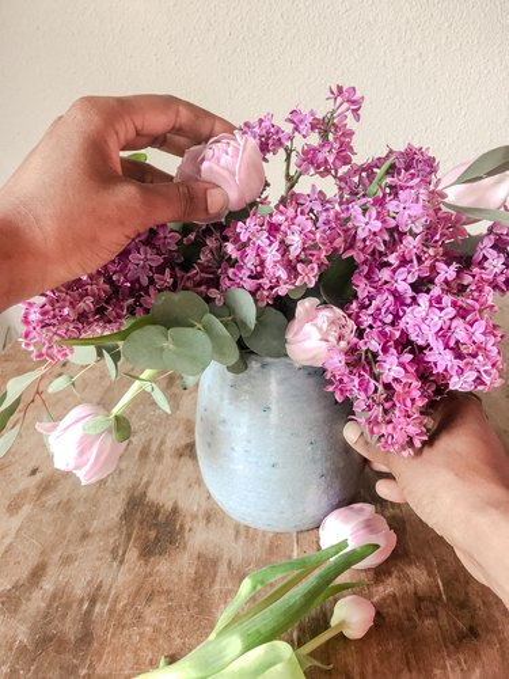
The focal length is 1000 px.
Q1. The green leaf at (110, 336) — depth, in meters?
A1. It's roughly 0.832 meters from the lens.

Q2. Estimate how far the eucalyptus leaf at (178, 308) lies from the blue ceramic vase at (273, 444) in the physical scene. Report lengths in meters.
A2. It's about 0.191 meters.

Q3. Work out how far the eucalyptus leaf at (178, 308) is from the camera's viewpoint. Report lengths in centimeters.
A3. That's 85.9 centimeters.

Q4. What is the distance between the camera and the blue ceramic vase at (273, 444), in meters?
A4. The depth is 0.973 meters.

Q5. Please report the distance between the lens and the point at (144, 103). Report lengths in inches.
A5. 37.2 inches from the camera.

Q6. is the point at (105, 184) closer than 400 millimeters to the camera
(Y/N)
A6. N

